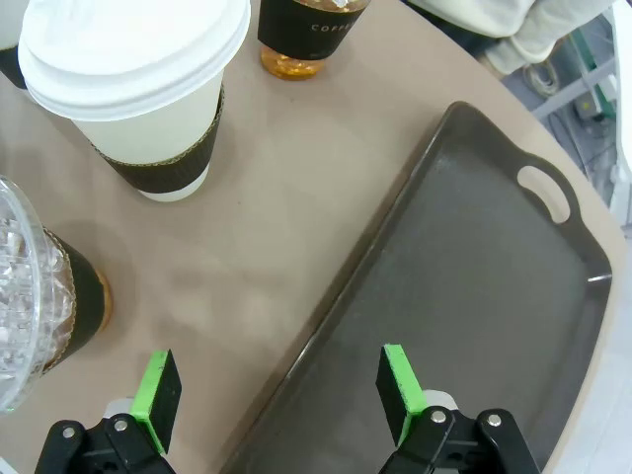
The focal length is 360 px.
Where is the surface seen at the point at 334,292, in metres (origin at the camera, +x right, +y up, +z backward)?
(0.013, -0.035, -0.259)

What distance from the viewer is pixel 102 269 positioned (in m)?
0.22

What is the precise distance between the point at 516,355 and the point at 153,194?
0.34 m

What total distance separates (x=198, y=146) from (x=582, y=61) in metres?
2.81

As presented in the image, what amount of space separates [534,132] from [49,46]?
44.1 cm

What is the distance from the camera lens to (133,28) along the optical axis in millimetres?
84

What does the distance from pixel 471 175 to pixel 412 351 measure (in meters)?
0.17

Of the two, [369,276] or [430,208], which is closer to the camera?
[369,276]

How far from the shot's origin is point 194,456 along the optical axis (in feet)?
0.70

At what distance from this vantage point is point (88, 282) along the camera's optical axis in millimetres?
156

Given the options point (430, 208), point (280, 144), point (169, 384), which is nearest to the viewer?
point (169, 384)

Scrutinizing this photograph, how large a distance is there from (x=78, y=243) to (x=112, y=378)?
98mm

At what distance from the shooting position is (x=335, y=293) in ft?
0.85

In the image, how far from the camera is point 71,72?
0.255 ft

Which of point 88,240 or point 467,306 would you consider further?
point 467,306

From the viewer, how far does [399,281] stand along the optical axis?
10.72 inches

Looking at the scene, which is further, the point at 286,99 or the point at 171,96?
the point at 286,99

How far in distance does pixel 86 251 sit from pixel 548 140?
0.48m

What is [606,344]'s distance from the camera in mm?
341

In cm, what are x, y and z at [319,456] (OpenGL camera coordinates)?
(0.2, -15.7, -23.5)

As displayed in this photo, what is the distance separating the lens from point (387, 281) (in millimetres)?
270

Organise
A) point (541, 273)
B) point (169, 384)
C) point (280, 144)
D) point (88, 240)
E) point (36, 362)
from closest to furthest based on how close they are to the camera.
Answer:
point (36, 362)
point (169, 384)
point (88, 240)
point (280, 144)
point (541, 273)

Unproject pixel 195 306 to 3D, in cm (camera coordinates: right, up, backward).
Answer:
(-8.3, -4.2, -23.2)
